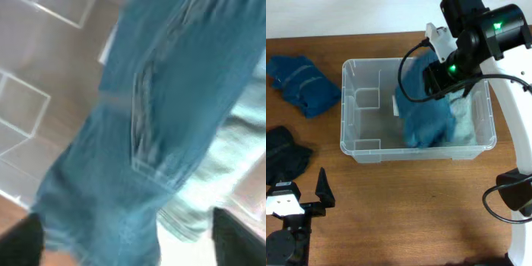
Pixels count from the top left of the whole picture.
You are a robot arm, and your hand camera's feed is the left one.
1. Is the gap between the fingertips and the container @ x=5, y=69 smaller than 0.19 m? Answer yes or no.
no
